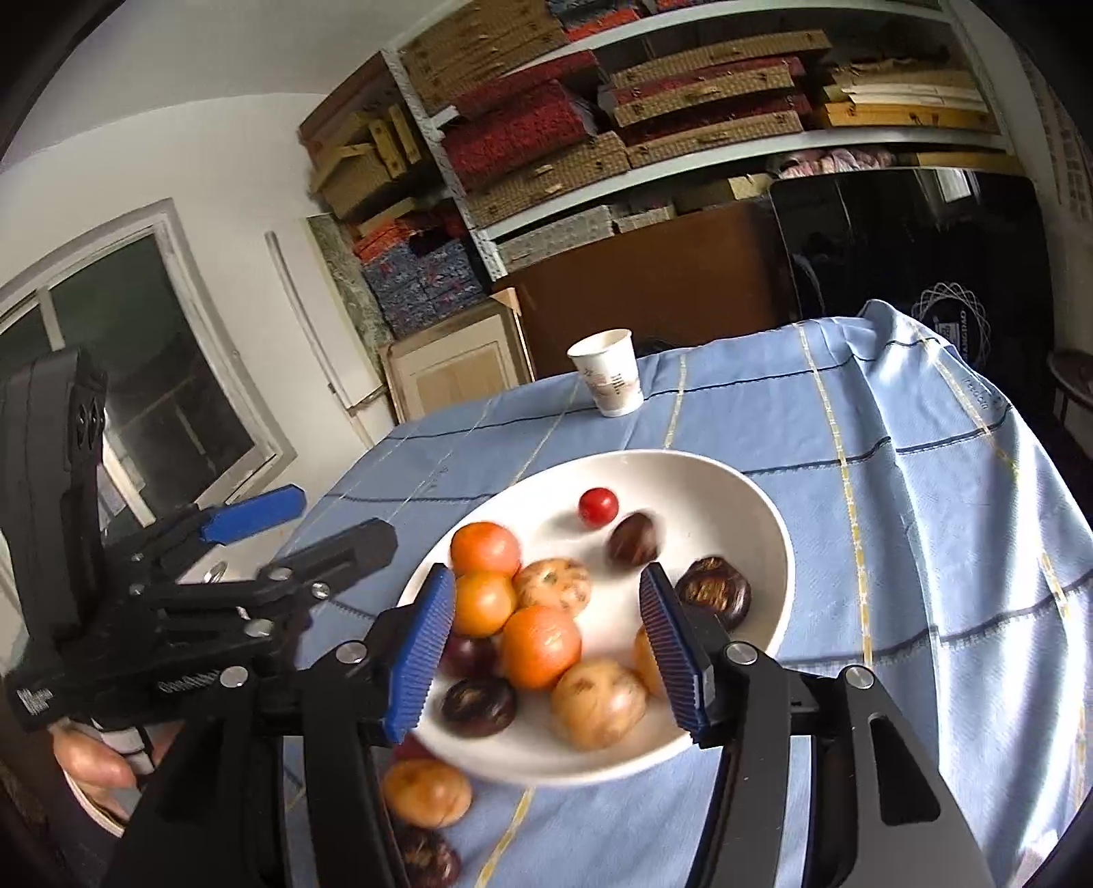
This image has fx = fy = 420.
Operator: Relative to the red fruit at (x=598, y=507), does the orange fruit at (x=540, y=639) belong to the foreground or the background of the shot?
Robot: the foreground
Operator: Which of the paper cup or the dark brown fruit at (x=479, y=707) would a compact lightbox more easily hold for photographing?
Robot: the dark brown fruit
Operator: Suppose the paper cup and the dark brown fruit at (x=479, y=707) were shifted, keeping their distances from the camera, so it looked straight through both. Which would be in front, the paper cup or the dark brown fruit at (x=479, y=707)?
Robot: the dark brown fruit
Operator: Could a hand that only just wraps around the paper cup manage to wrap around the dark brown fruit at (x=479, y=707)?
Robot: yes
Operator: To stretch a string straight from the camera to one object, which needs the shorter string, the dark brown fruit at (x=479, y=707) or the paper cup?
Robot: the dark brown fruit
